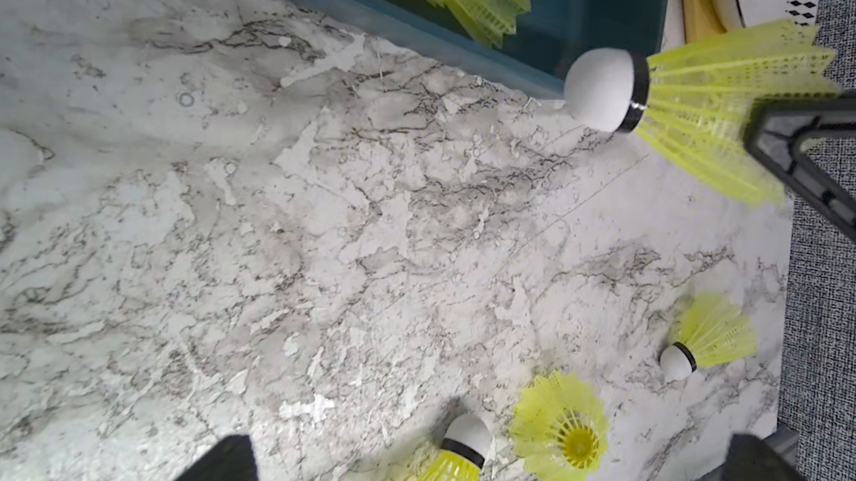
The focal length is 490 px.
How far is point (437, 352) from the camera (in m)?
0.281
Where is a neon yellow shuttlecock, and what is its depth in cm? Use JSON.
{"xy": [561, 416], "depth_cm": 32.9}
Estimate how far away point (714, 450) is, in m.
0.505
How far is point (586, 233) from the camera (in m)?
0.358
